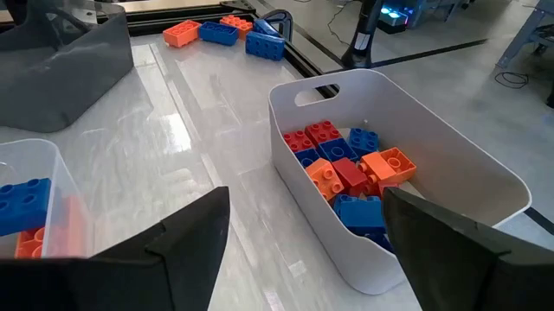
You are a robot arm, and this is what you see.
- Where does the small square blue block @ (306, 155) sit laterally compared with the fingertips (metres)? Answer in a sentence.
- To be in line with the small square blue block @ (306, 155), the fingertips should slide 0.020 m to the right.
- How far in front of the end effector tip, along its axis, is the white bin @ (462, 180) (metres)? Answer in a sentence.
- The white bin @ (462, 180) lies ahead of the gripper tips, along the gripper axis, by 0.128 m.
- How far must the end effector move forward until its tips are level with the small square blue block @ (306, 155) (metres)? Answer in a sentence.
- Depth-wise, along the approach, the small square blue block @ (306, 155) lies in front of the fingers by 0.174 m.
- Looking at the image, is the white bin @ (462, 180) situated on the gripper's left or right? Answer in a sentence.
- Measured against the claw, the white bin @ (462, 180) lies right.
